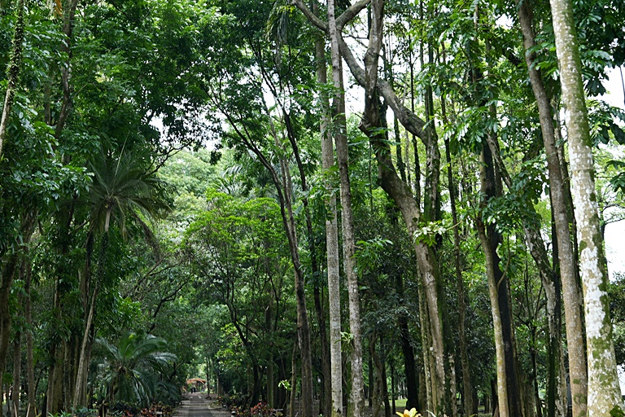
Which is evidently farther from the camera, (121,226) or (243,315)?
(243,315)

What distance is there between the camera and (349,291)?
12928mm

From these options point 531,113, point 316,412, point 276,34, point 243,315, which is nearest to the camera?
point 531,113

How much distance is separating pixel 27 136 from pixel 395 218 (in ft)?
35.8

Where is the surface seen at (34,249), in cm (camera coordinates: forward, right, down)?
(1437, -586, 90)

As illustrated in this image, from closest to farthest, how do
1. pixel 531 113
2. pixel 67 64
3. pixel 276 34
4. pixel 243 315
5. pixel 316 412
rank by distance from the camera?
pixel 531 113, pixel 67 64, pixel 276 34, pixel 316 412, pixel 243 315

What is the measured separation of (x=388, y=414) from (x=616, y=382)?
1860 centimetres

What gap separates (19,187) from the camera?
10.1 metres

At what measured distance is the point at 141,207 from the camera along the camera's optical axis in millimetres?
18343

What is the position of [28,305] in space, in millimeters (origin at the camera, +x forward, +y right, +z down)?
(14792, -6146, 2138)

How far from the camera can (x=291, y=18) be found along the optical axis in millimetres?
16195

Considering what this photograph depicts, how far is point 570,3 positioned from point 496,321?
593cm

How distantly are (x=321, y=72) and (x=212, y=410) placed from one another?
3388 centimetres

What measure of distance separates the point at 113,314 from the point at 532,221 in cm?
1121

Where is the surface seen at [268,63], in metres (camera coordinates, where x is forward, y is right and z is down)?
(18.12, -1.13, -3.74)

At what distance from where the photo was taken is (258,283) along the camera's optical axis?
90.2 ft

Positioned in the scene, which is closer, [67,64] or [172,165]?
[67,64]

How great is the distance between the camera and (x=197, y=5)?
56.5 feet

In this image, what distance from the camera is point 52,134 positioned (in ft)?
34.9

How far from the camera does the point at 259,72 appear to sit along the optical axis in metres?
18.4

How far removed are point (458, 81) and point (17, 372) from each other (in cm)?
950

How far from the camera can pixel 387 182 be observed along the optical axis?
489 inches

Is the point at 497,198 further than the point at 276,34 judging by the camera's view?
No
